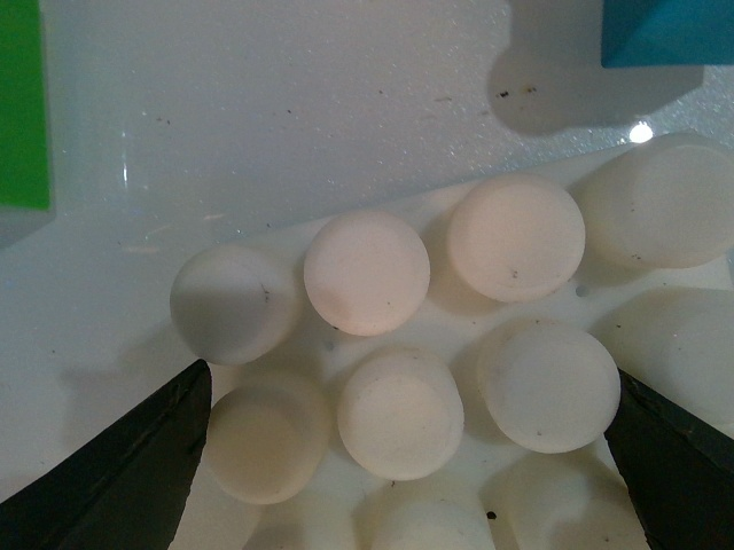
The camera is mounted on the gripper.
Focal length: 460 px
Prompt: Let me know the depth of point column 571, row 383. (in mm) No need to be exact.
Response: 86

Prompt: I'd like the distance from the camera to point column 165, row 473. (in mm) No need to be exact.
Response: 82

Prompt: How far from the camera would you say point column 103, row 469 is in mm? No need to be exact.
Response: 67

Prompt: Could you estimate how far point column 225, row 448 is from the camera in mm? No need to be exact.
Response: 95

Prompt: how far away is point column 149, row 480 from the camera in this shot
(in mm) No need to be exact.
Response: 77

